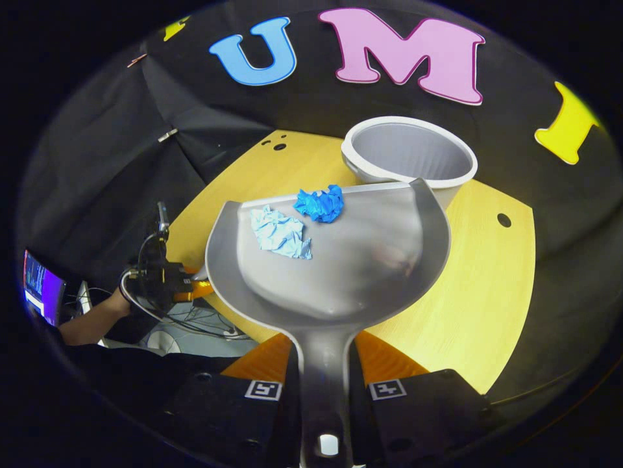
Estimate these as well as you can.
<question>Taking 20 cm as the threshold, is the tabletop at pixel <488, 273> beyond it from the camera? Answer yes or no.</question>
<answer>Yes</answer>
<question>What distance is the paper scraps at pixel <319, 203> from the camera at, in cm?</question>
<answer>19.1 cm</answer>
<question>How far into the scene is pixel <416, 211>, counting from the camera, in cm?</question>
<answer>17.3 cm</answer>
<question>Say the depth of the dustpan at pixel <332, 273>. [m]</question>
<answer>0.172 m</answer>
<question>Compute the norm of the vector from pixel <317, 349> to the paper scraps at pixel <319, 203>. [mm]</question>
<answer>139 mm</answer>
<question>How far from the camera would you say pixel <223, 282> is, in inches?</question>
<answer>6.0 in</answer>
